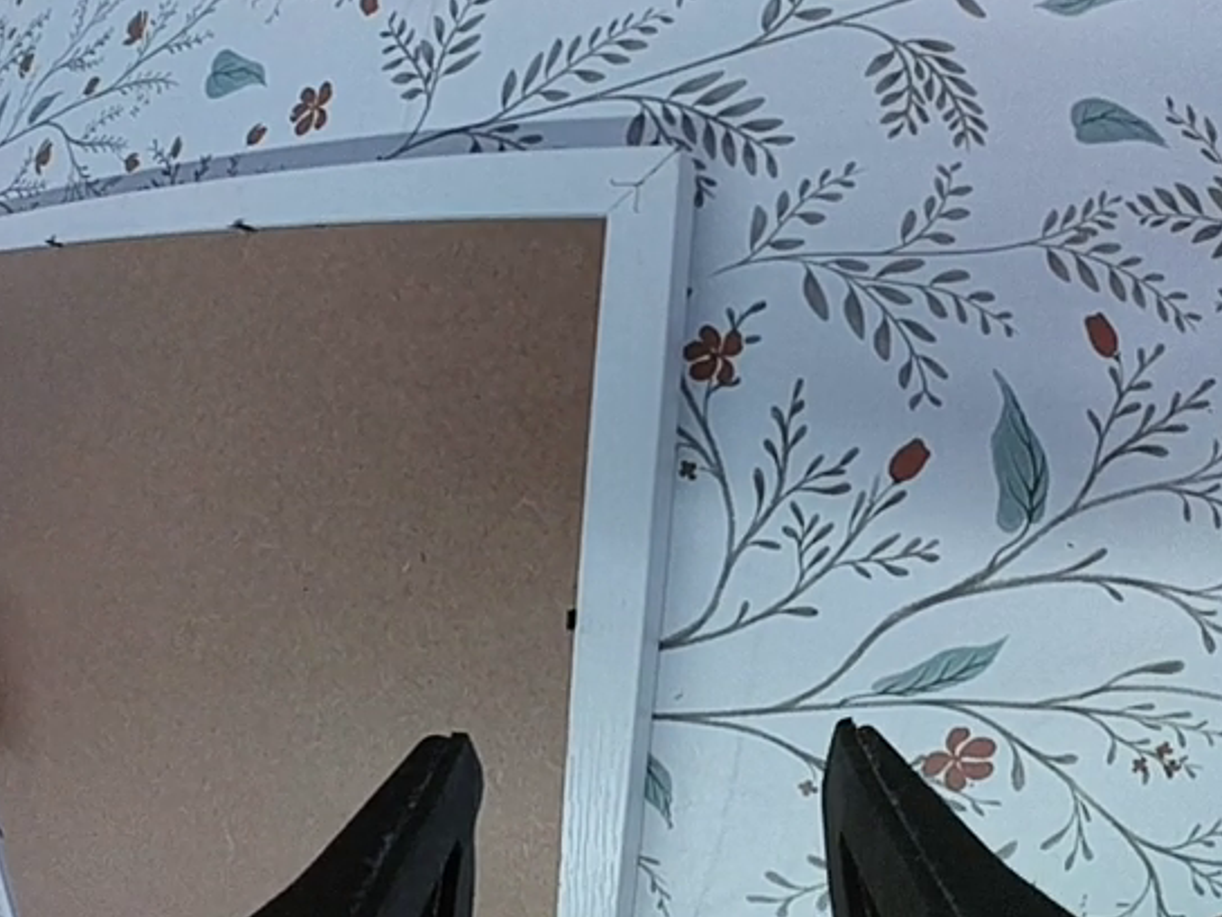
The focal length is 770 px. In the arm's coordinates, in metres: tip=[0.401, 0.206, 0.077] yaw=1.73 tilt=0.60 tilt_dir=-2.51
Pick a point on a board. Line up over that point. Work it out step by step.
Board: at (275, 518)
Going straight down, the gripper lands at: (741, 642)
Gap right in the image ≈ -0.121 m
Gap up in the image ≈ 0.026 m
Image right, in the arm's axes = (cos(yaw), sin(yaw)) = (cos(1.73), sin(1.73)) = (-0.159, 0.987)
Image up, in the arm's axes = (-sin(yaw), cos(yaw)) = (-0.987, -0.159)
Move = gap right * image right + gap up * image up = -0.121 * (-0.159, 0.987) + 0.026 * (-0.987, -0.159) = (-0.006, -0.124) m
Goal = tip + move = (0.401, 0.206) + (-0.006, -0.124) = (0.395, 0.082) m
Length of the move = sqrt((-0.006)^2 + (-0.124)^2) = 0.124 m
Lined up before moving (within 0.02 m)? 0.124 >= 0.02, so no
